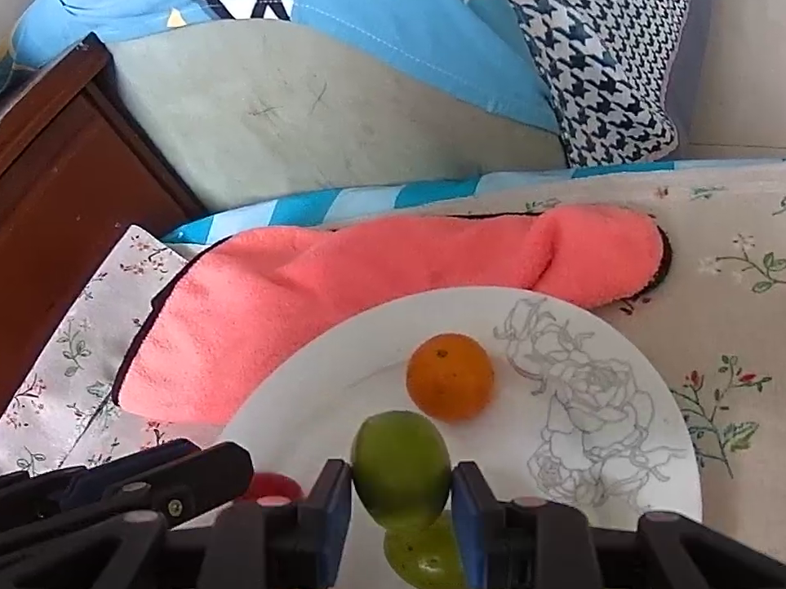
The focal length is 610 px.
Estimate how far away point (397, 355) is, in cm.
25.9
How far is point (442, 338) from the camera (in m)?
0.224
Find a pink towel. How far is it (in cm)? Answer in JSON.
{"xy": [406, 267], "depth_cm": 28.2}
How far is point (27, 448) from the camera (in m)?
0.359
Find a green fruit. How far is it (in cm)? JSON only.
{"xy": [402, 478], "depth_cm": 13.8}
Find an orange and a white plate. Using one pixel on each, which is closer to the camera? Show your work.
Orange: pixel (448, 374), depth ≈ 21.8 cm
White plate: pixel (650, 379), depth ≈ 19.2 cm
Compare the depths: 19.2 < 21.8
Closer: white plate
